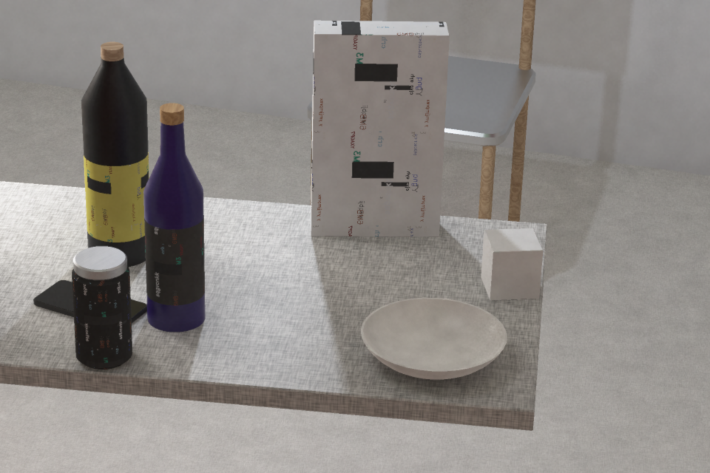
Ranking the bottle at pixel 174,233 and the spot at 553,268 by distance from the camera, which comes out farther?
the spot at 553,268
What's the distance between the bowl at pixel 433,337 and the box at pixel 378,128?
0.34 meters
what's the real distance the spot at 103,105 to the spot at 553,268
2.08 meters
Estimate the true distance between the bottle at pixel 174,233 and the spot at 403,343.
0.33 meters
Work out how far the spot at 103,105 is from the camera's viewpoint.
2.46 meters
Is the box at pixel 378,128 at less than 1 meter from the camera?
no
